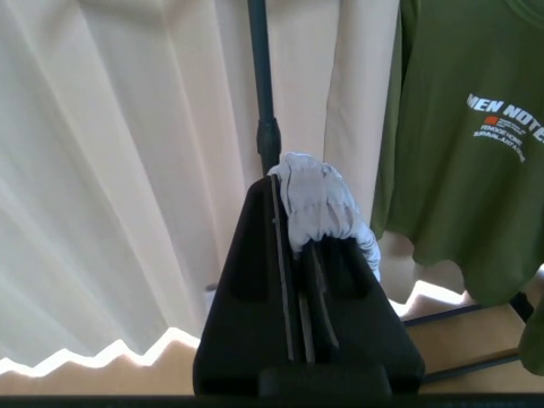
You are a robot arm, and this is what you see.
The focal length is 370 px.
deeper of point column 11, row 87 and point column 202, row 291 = point column 202, row 291
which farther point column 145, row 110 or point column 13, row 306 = point column 13, row 306
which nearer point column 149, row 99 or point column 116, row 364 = point column 149, row 99
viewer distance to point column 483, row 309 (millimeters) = 1185
